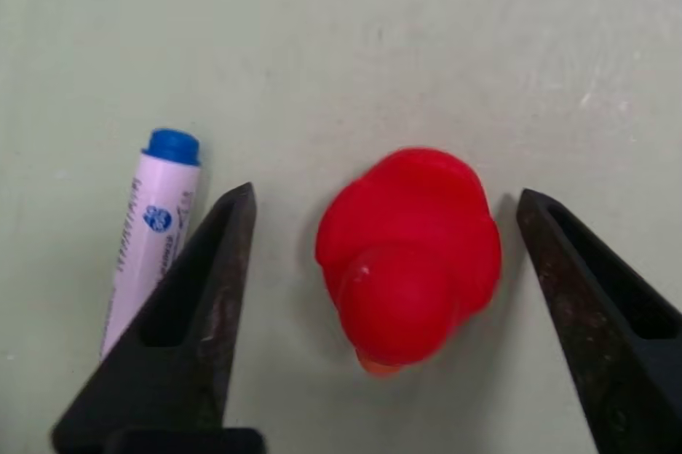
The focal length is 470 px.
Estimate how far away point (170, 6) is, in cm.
13.3
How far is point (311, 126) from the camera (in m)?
0.132
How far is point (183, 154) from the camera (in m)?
0.124
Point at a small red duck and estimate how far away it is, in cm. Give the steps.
Pixel: (406, 249)
Edges: (372, 167), (447, 336)
Size in the image = √((447 − 372)² + (336 − 167)²) = 185 px
Real size ≈ 4.3 cm
Depth = focal length × real size / size in the image = 470 × 4.3 / 185 = 10.9 cm
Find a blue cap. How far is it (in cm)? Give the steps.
Pixel: (173, 145)
Edges: (150, 140), (198, 151)
Size in the image = √((198 − 150)² + (151 − 140)²) = 49 px
Real size ≈ 1.2 cm
Depth = focal length × real size / size in the image = 470 × 1.2 / 49 = 11.5 cm
